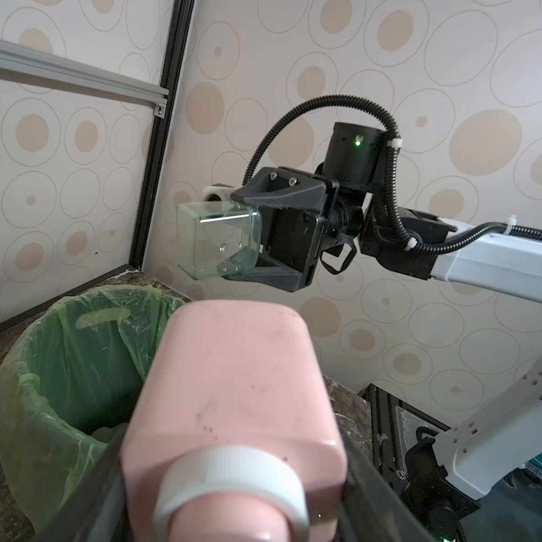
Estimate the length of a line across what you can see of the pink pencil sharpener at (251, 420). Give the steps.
Actual size ≈ 5.0 cm
Endpoints: (130, 420), (336, 420)
Size in the image = 336 - 130 = 206 px
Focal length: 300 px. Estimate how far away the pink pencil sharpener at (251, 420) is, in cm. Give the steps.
Depth = focal length * actual size / size in the image = 300 * 5.0 / 206 = 7.3 cm
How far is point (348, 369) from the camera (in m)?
0.785
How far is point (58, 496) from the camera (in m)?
0.216
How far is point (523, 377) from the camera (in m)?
0.368
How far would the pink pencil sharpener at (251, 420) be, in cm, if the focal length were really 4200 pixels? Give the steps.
Depth = focal length * actual size / size in the image = 4200 * 5.0 / 206 = 101.9 cm
